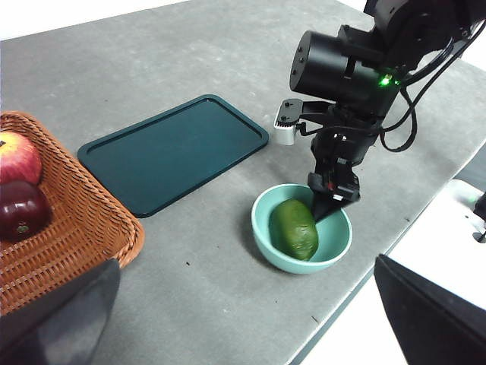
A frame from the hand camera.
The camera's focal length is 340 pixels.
**Width of the dark-green avocado near (294, 229) please. Answer in inches.**
1.8

**Could you tell me how far apart the dark purple fruit near (23, 214) and the dark-green avocado near (294, 229) really are, in inches?**
11.7

**What is the true 3D distance from the red apple near (15, 156) to the wicker basket near (84, 229), in inches?**
4.5

**Roughly how long would you say the dark-green avocado near (294, 229) is, in inches?**
3.0

